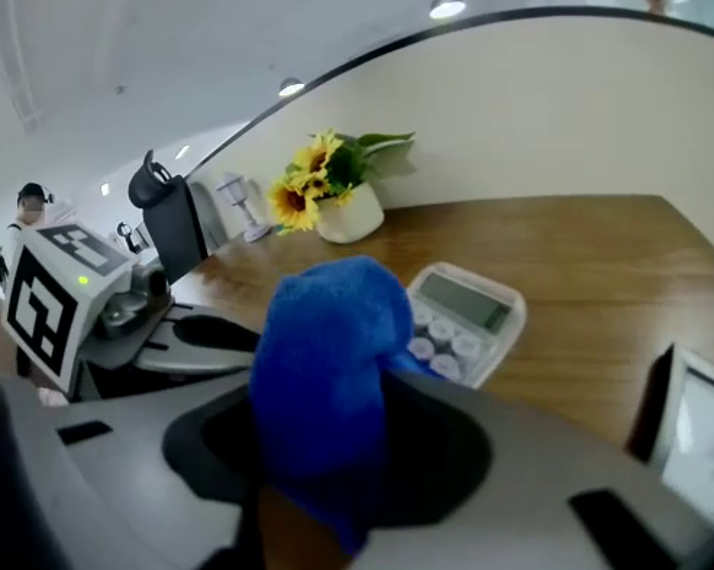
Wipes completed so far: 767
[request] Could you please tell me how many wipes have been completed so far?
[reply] 767 wipes
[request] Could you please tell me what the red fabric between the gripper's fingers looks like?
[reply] The fabric between the fingers is actually blue, and it looks soft and bunched up.
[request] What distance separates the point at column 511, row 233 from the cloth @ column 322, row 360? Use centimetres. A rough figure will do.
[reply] ~27 cm.
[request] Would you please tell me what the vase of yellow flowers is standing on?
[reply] It is standing on the wooden desk.
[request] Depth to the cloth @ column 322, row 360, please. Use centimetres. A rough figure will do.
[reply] ~8 cm.
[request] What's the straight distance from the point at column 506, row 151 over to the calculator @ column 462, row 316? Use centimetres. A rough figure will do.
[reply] ~27 cm.
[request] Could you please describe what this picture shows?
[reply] A gripper holds a blue cloth above a wooden desk, with other items on the desk and a person in the background.
